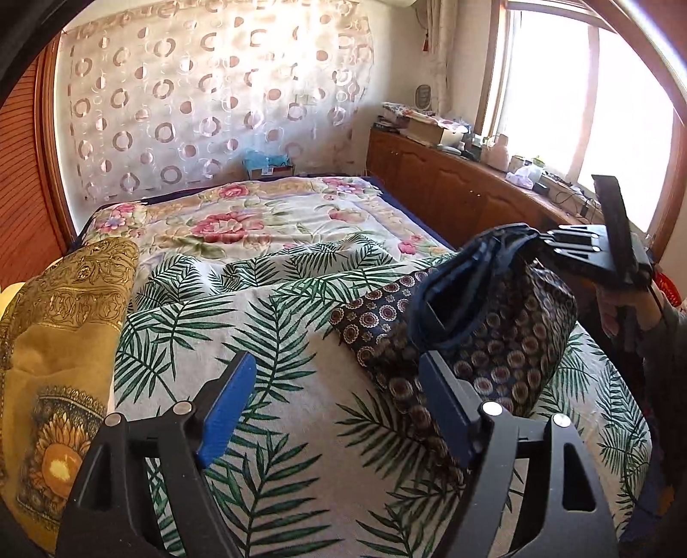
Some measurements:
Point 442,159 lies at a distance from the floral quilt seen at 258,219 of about 118 centimeters.
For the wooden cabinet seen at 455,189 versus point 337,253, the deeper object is the wooden cabinet seen at 455,189.
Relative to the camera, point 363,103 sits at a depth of 171 centimeters.
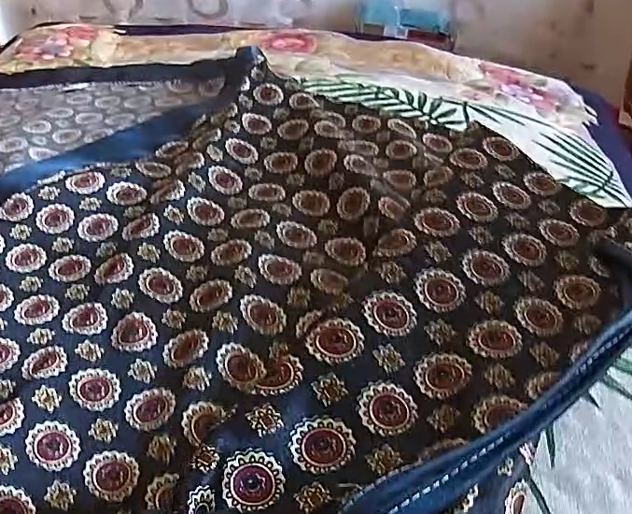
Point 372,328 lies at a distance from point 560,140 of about 23 centimeters.
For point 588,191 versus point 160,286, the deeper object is point 588,191.
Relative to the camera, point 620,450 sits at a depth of 15 centimeters.
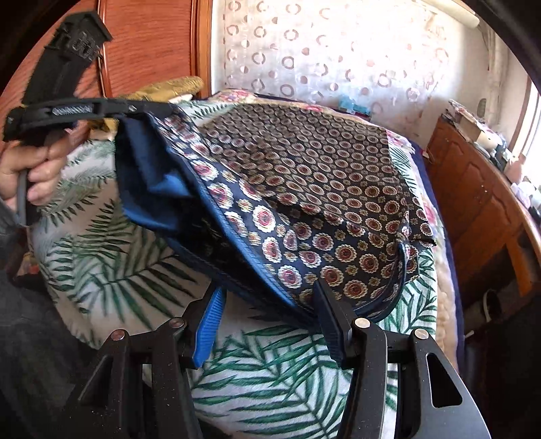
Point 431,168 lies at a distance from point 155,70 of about 232 centimeters.
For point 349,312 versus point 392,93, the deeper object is point 392,93.
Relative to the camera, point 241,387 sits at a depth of 11 centimeters.
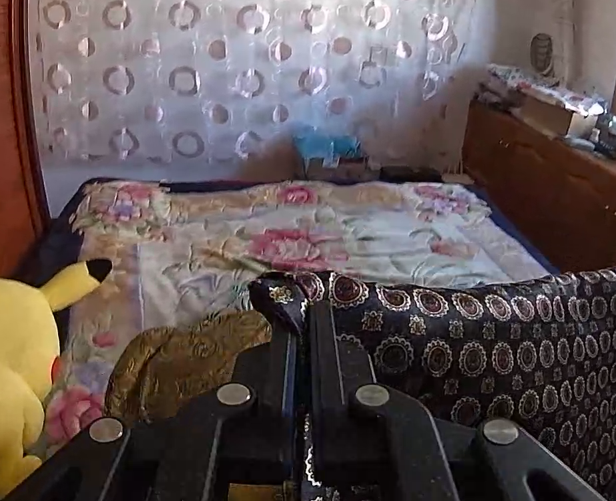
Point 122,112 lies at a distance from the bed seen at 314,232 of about 121 centimeters.
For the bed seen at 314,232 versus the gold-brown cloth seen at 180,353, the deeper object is the bed.
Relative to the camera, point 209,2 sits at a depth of 159 centimeters.
